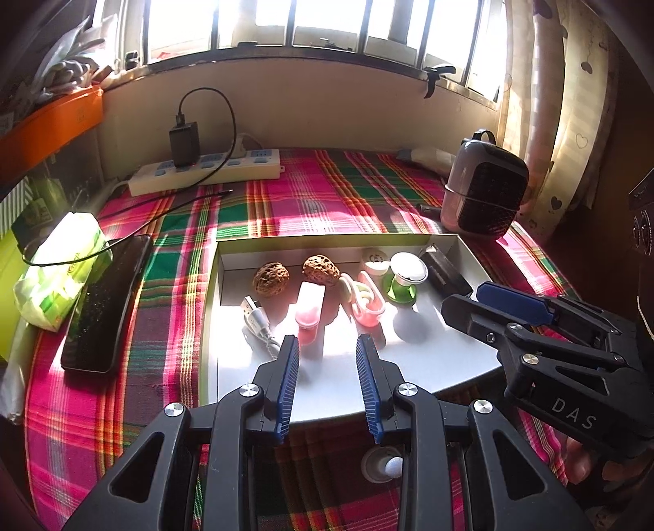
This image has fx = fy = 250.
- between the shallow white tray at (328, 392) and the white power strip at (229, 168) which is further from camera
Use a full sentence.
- Between the shallow white tray at (328, 392) and the white power strip at (229, 168), the object deeper in the scene is the white power strip.
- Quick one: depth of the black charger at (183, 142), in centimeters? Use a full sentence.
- The distance from the camera to the black charger at (183, 142) is 29.2 cm.
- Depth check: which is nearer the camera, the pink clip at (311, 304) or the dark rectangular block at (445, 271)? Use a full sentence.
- Of the pink clip at (311, 304) and the dark rectangular block at (445, 271), the one in front from the camera's view is the pink clip.
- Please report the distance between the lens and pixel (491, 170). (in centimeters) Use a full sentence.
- Measured from the camera, pixel (491, 170) is 23.3 cm away.
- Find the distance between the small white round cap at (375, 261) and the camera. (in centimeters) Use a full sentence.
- The z-distance from the camera to the small white round cap at (375, 261) is 22.0 cm.
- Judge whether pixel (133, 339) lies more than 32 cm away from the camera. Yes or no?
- no
